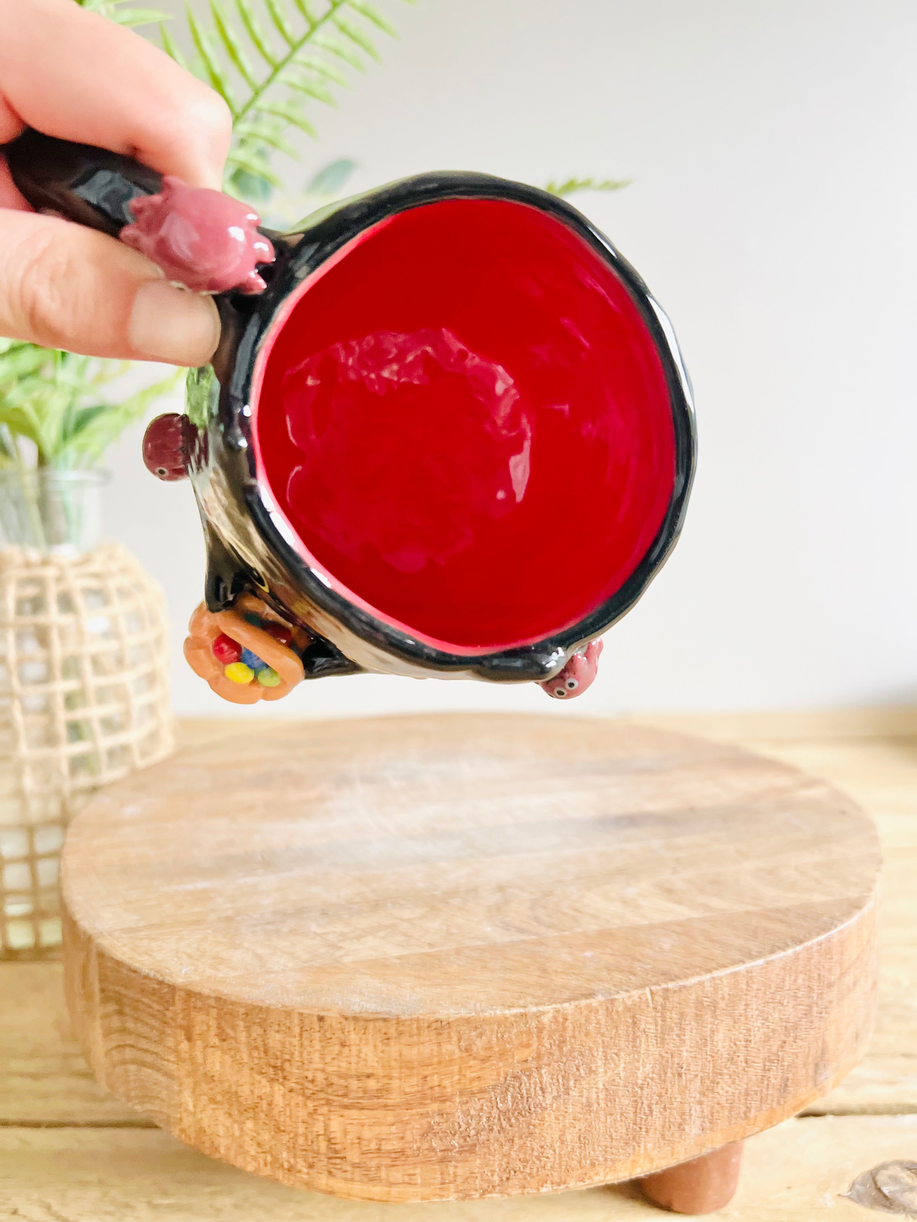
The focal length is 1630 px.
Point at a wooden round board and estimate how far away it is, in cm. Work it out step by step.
Position in the image: (467, 947)
Edges: (70, 953), (871, 947)
Size in the image = √((871 − 70)² + (953 − 947)²) = 801 px
Actual size ≈ 18.3 cm
Distance from the camera = focal length × actual size / size in the image = 1630 × 18.3 / 801 = 37.2 cm
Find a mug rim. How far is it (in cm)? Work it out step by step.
Position in the image: (263, 512)
Edges: (358, 197), (545, 677)
Size in the image = √((545 − 358)² + (677 − 197)²) = 515 px
Actual size ≈ 9.5 cm
Distance from the camera = focal length × actual size / size in the image = 1630 × 9.5 / 515 = 30.1 cm
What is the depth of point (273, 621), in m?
0.34
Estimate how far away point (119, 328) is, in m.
0.31
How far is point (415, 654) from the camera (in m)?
0.30
